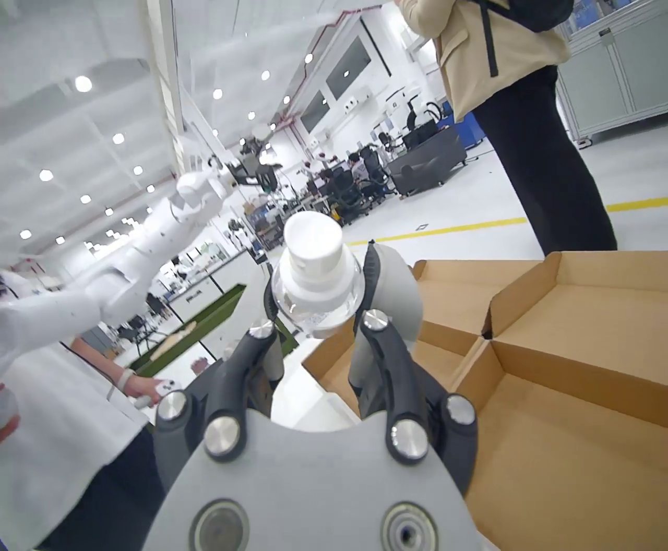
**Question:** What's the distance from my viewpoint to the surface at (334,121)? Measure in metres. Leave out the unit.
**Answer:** 6.10

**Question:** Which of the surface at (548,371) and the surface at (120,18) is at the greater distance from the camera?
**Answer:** surface at (120,18)

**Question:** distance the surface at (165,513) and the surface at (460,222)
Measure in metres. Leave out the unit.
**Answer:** 2.44

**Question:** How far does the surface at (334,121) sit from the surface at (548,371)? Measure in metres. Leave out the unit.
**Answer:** 6.93

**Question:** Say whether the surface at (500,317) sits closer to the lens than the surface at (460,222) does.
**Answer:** yes

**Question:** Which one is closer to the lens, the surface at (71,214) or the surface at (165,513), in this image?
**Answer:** surface at (165,513)

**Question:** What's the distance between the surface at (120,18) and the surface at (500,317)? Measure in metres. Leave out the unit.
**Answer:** 4.03

